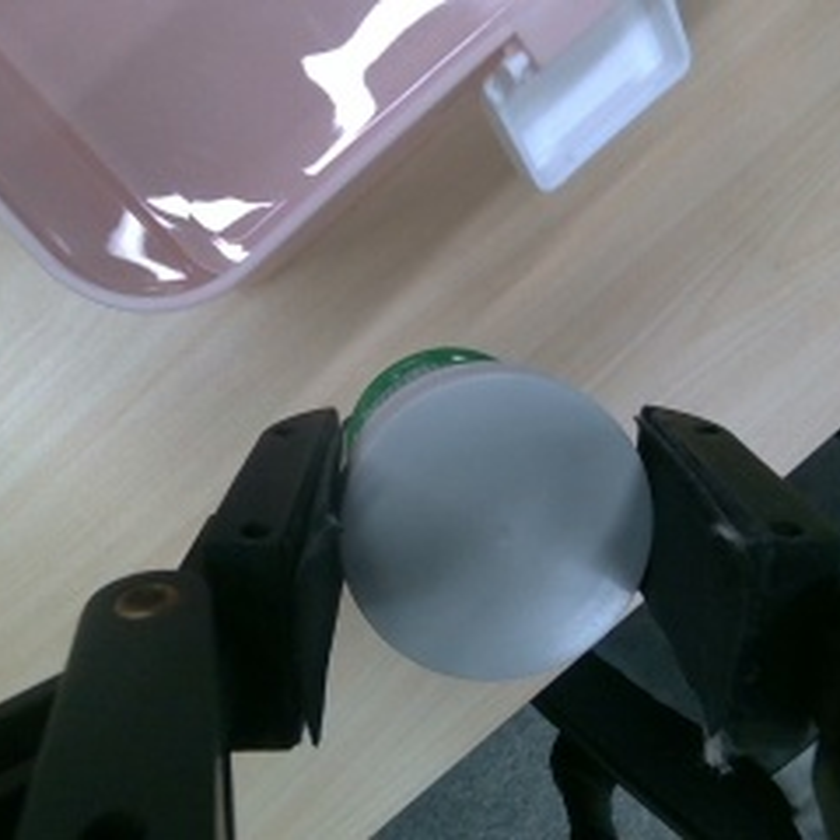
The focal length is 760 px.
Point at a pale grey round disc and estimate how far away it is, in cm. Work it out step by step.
Location: (495, 516)
Endpoints: (497, 365), (497, 677)
Span in the image = 677 − 365 = 312 px
Real span ≈ 4.0 cm
Depth = focal length × real span ÷ span in the image = 760 × 4.0 ÷ 312 = 9.7 cm
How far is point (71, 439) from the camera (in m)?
0.27
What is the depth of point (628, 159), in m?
0.27
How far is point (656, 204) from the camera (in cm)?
27.8
